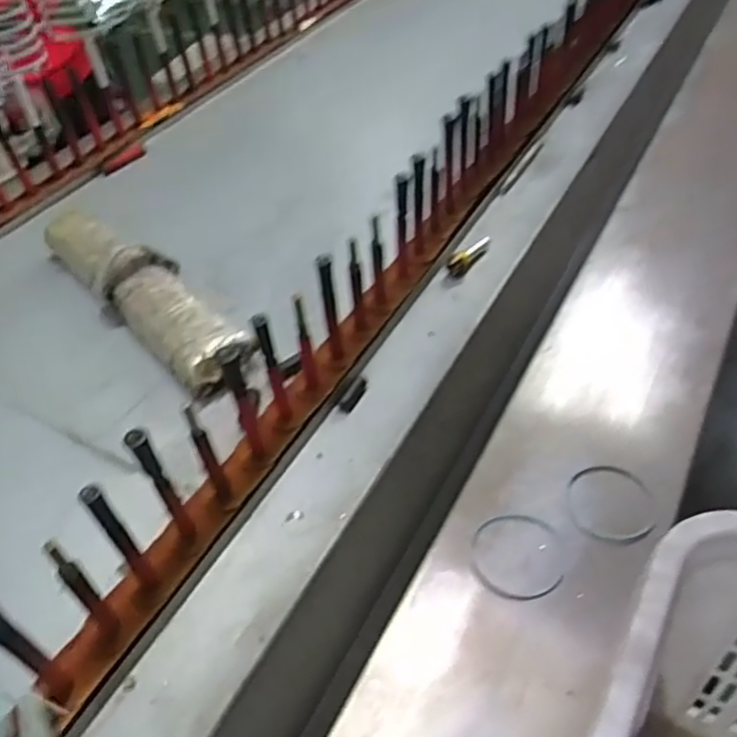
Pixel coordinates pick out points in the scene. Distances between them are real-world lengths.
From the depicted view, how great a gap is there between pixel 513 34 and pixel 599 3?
16.1 centimetres

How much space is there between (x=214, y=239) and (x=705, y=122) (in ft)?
3.159

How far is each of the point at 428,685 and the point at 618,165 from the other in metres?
0.931

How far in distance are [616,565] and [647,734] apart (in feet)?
0.867

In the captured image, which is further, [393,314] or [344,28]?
[344,28]

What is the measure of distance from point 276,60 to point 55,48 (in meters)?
0.441

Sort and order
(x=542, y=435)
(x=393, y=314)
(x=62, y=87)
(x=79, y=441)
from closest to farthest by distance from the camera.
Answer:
(x=79, y=441), (x=393, y=314), (x=542, y=435), (x=62, y=87)

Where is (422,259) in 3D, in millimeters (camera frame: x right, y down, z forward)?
(69, -139, 850)

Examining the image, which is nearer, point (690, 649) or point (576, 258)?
point (690, 649)

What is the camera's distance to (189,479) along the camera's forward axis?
27.46 inches

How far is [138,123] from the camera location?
3.875ft

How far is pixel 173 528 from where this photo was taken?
0.600m

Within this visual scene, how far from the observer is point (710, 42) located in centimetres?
155.5

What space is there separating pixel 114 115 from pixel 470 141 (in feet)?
2.077

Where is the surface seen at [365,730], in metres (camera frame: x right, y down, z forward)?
(-0.002, 0.361, 0.658)

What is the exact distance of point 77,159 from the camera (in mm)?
1107

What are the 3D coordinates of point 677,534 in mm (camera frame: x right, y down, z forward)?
(289, 155, 618)

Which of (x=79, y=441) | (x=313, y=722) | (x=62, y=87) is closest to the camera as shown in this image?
(x=313, y=722)

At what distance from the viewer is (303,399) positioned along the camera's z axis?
0.719m

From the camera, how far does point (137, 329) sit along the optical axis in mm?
812

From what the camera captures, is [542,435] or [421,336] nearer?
[421,336]

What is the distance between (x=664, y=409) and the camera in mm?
866

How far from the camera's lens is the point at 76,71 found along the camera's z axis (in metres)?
1.074
